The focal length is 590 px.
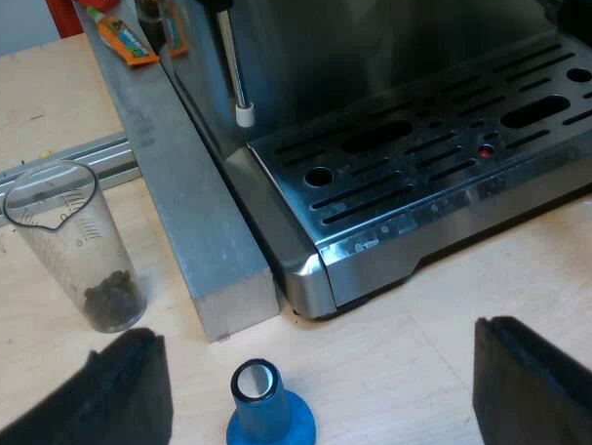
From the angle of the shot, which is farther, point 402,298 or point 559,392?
point 402,298

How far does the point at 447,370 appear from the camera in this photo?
1.169ft

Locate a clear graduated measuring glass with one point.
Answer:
(73,251)

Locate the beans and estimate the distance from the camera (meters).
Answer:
(110,298), 0.375 meters

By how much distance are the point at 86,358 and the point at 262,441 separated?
0.14m

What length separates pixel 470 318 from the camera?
14.95 inches

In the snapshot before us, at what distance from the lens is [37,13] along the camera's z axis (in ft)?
2.72

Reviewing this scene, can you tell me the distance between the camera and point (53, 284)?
0.44 m

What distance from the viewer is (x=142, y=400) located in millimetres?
104

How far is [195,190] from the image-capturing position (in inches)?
16.35

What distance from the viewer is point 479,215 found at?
389 mm

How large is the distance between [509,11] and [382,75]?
0.369 feet

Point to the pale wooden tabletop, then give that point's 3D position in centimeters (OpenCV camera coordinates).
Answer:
[424,329], at (8.3, 6.9, 37.7)

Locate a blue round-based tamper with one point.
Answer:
[268,422]

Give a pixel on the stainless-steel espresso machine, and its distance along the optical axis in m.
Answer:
[375,36], 0.427 m

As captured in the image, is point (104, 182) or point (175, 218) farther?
point (104, 182)

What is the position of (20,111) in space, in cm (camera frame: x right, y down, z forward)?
(-27.0, -10.8, 59.2)

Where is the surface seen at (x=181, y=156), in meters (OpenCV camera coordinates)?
(-0.085, -0.049, 0.442)

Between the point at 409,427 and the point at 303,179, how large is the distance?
17.2cm

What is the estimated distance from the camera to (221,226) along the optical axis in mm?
389

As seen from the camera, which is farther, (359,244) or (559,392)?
(359,244)

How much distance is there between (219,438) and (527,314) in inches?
8.12
